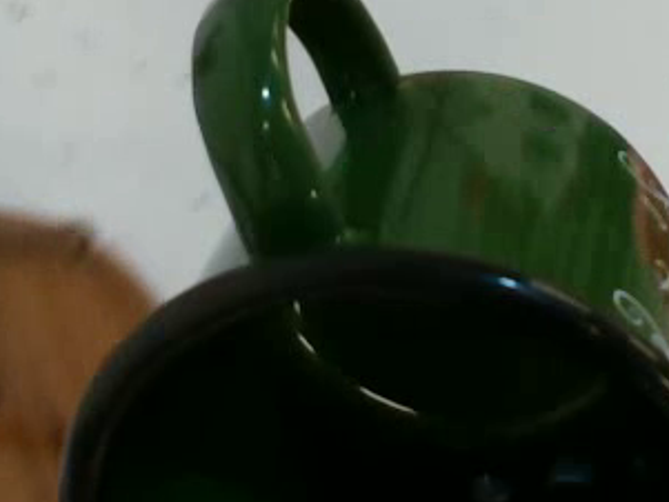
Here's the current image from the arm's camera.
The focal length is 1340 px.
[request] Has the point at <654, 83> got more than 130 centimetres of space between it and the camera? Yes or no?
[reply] no
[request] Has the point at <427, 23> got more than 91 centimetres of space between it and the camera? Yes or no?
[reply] no
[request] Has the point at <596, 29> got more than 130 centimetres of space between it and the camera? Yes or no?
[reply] no
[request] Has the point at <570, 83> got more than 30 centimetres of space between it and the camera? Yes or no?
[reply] yes
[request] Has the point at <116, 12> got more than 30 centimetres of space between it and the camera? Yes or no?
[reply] yes
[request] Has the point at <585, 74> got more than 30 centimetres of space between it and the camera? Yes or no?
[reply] yes
